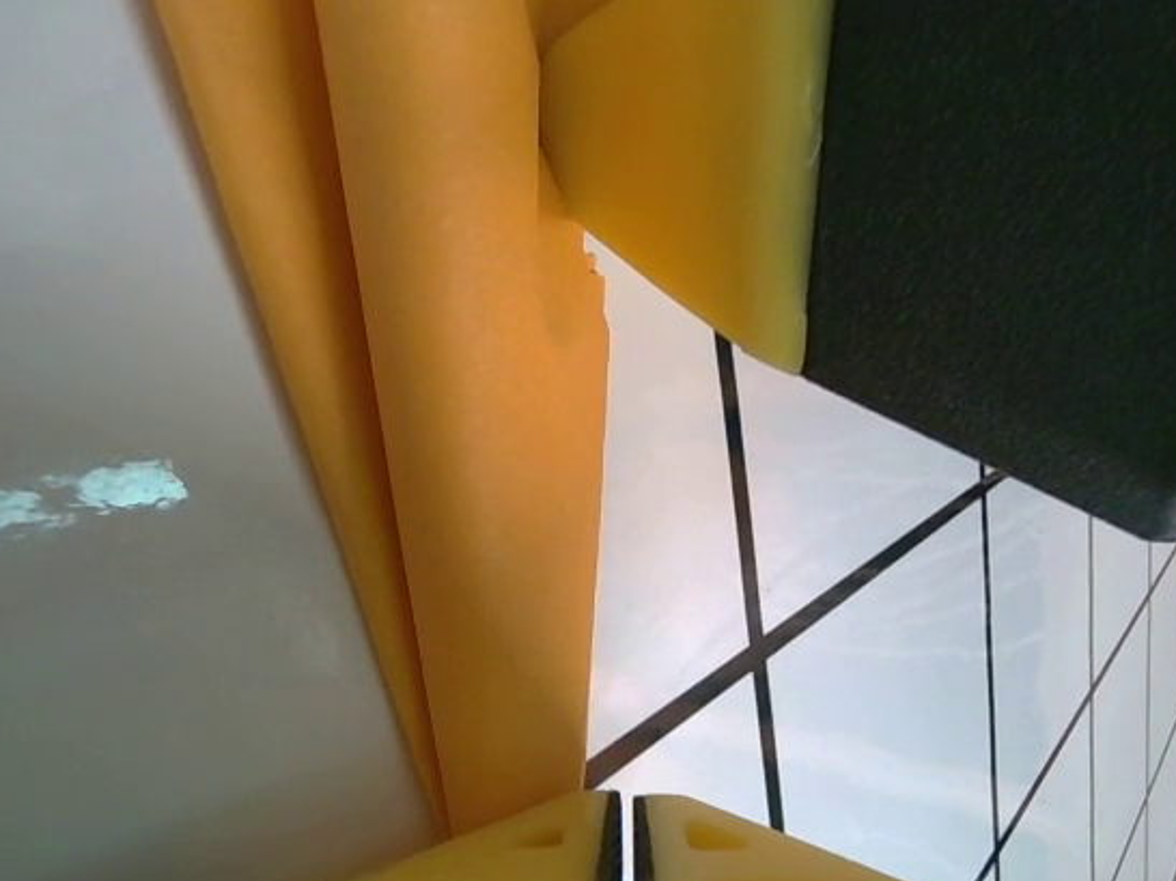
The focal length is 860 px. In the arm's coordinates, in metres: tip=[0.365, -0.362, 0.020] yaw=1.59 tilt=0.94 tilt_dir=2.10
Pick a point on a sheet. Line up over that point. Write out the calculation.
Sheet: at (472, 431)
Spot straight below the gripper: (566, 810)
Offset right in the picture ≈ -0.019 m
Offset up in the picture ≈ 0.043 m
Picture right, in the arm's axes = (cos(yaw), sin(yaw)) = (cos(1.59), sin(1.59)) = (-0.019, 1.000)
Picture up, in the arm's axes = (-sin(yaw), cos(yaw)) = (-1.000, -0.019)
Move = offset right × picture right + offset up × picture up = -0.019 × (-0.019, 1.000) + 0.043 × (-1.000, -0.019) = (-0.043, -0.020) m
New position = tip + move = (0.365, -0.362) + (-0.043, -0.020) = (0.322, -0.382) m
Distance to move = √((-0.043)² + (-0.020)²) = 0.047 m
Lined up already (within 0.02 m)? 0.047 ≥ 0.02, so no
